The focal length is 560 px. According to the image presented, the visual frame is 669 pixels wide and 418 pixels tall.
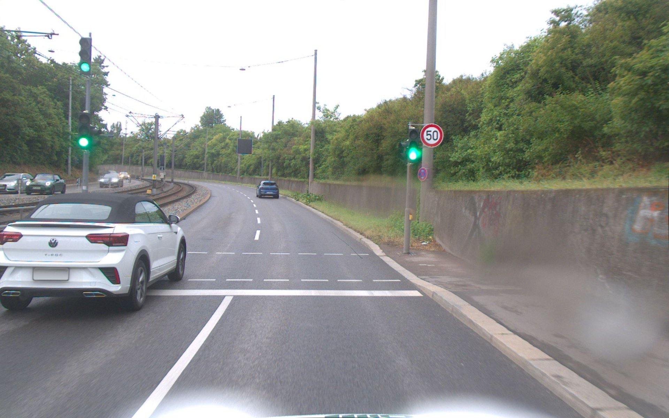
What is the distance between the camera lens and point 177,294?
8.78 metres

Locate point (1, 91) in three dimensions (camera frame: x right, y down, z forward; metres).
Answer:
(-28.80, -9.29, 47.93)

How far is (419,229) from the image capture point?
1727 centimetres

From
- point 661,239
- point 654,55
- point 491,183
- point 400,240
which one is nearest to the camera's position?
point 661,239

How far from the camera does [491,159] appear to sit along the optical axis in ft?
51.6

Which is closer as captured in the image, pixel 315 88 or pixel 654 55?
pixel 654 55

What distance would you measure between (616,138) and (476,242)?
3.65 m

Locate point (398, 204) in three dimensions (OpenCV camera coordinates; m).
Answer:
(2.24, -0.03, 21.69)

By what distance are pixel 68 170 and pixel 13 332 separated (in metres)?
71.9

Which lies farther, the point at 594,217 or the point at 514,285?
the point at 514,285

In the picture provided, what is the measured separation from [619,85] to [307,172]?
151 feet

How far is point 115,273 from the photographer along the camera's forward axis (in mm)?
6524

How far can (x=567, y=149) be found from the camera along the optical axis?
493 inches

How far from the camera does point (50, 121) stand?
2423 inches

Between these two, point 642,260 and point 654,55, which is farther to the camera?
point 654,55

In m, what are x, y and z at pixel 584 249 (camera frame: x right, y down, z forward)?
(3.61, 0.62, 8.31)

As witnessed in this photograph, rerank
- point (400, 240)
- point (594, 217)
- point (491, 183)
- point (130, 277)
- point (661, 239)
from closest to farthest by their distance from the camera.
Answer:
1. point (661, 239)
2. point (130, 277)
3. point (594, 217)
4. point (491, 183)
5. point (400, 240)

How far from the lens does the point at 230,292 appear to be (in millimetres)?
9053

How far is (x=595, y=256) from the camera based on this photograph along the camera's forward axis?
26.2 feet

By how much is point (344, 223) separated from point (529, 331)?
1685 cm

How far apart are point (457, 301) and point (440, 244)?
25.6 ft

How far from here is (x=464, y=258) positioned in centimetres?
1384

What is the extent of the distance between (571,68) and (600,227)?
22.7 ft
